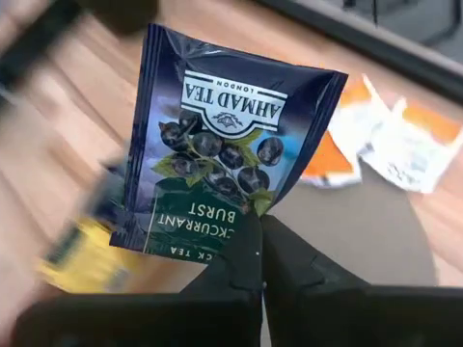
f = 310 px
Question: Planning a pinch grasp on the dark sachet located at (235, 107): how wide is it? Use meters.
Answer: 0.056 m

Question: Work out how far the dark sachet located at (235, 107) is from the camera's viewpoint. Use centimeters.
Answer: 9.7 cm

